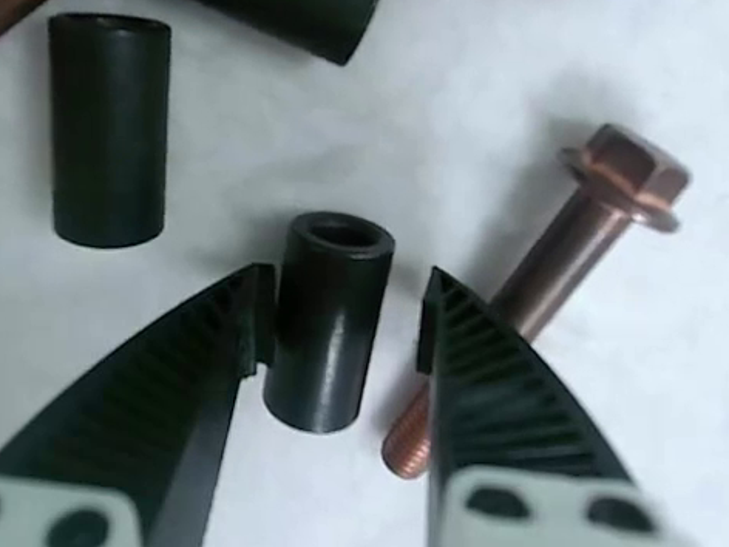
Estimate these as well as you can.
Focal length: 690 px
How wide does the black sleeve measure? I need it in inches. 0.7 inches.
How long would the black sleeve be if I held it up to a ruler? I need it in inches. 1.5 inches.
